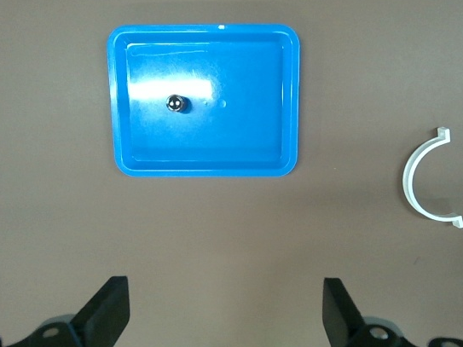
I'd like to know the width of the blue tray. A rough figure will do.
about 33 cm
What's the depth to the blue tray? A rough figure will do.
about 63 cm
